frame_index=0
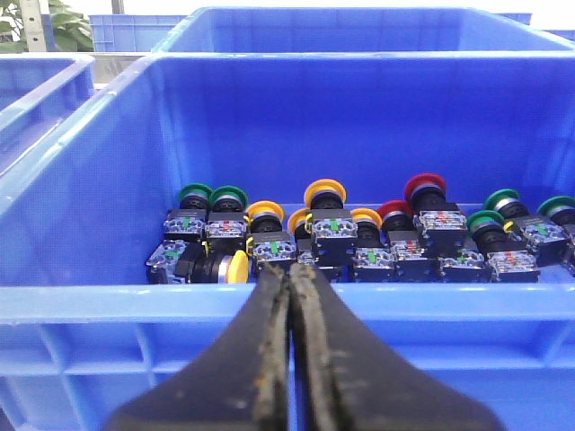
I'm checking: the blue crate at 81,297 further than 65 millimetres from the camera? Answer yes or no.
Yes
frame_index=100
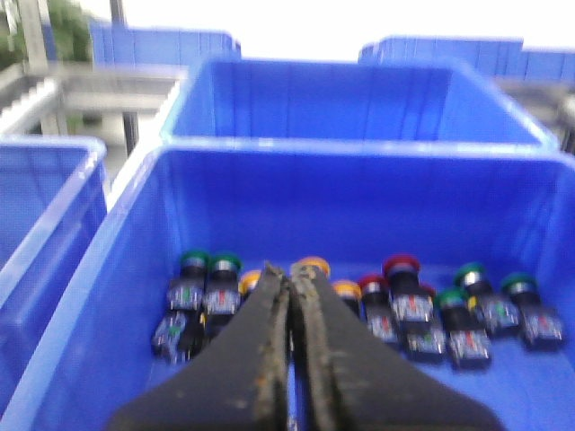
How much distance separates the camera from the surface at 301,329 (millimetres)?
111 millimetres
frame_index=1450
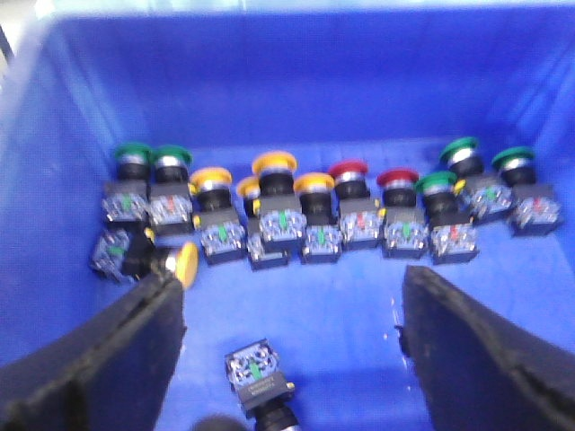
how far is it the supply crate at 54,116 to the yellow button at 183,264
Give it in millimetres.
138 millimetres
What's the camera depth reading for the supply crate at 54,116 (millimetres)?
302 millimetres
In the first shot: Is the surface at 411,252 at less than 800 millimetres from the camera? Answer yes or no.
Yes
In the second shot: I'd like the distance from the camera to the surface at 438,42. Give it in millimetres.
1441 millimetres
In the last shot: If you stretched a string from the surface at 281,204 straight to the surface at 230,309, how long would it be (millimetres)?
96 millimetres
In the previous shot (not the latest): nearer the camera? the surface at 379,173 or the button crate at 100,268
The button crate at 100,268
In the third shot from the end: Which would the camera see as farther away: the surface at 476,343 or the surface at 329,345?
The surface at 476,343
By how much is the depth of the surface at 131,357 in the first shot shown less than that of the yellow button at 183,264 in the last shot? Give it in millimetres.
183 millimetres
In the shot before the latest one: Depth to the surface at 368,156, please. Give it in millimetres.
443 millimetres
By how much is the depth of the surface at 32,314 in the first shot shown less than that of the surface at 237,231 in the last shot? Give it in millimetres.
225 millimetres
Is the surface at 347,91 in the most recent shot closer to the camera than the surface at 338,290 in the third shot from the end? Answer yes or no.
No
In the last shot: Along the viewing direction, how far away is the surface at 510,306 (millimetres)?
366 millimetres
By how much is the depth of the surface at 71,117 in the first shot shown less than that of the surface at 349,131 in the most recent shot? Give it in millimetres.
171 millimetres
